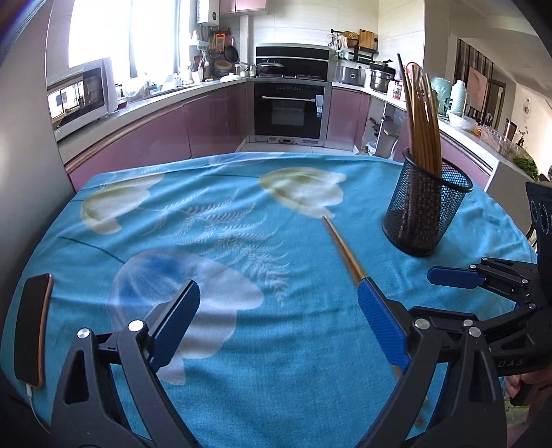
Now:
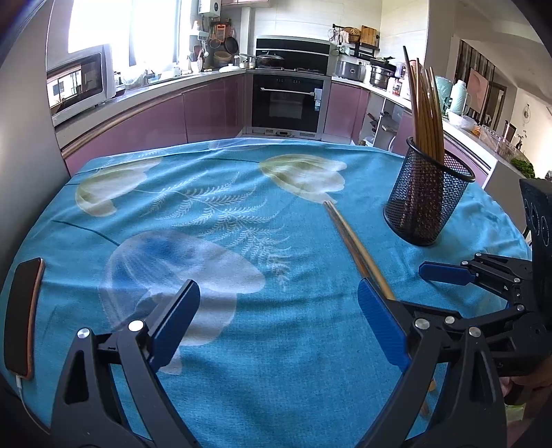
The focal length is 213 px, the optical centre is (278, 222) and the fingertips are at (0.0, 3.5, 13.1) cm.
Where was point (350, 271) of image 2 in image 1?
[346, 286]
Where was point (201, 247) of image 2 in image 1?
[203, 265]
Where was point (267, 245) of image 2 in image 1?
[266, 262]
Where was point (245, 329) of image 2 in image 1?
[244, 343]
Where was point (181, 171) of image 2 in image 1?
[183, 188]
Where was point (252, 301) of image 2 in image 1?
[251, 317]
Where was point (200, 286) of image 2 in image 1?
[200, 292]
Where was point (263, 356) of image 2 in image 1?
[260, 369]
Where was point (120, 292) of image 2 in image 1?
[127, 308]
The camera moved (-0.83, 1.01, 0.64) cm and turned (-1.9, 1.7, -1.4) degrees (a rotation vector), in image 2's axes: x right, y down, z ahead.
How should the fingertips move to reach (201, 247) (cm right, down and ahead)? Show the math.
In image 1: (203, 265)
Lens distortion: small
Without the rotation = (203, 265) rotated by (1.9, -1.7, 1.4) degrees = (195, 256)
Shift in y = 256 - 247 = 9 px, too small to triangulate
Depth by eye ~ 18.3 cm
Right of the camera ~ -6.9 cm
Down from the camera ~ 2.2 cm
Offset = (right, down, depth) - fingertips = (-6.9, 2.2, 18.3) - (0.0, 3.5, 13.1) = (-6.9, -1.3, 5.2) cm
Between the fingers? no
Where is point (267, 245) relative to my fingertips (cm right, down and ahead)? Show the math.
In image 1: (266, 262)
Lens distortion: small
Without the rotation = (266, 262) rotated by (1.9, -1.7, 1.4) degrees = (259, 254)
Shift in y = 254 - 245 = 9 px, too small to triangulate
Depth by eye ~ 19.2 cm
Right of the camera = (x - centre x) * depth / focal length = (267 - 278) * 19.2 / 213 = -1.0 cm
Down from the camera = (y - centre y) * depth / focal length = (245 - 222) * 19.2 / 213 = 2.1 cm
Offset = (right, down, depth) - fingertips = (-1.0, 2.1, 19.2) - (0.0, 3.5, 13.1) = (-1.0, -1.4, 6.1) cm
Between the fingers? no
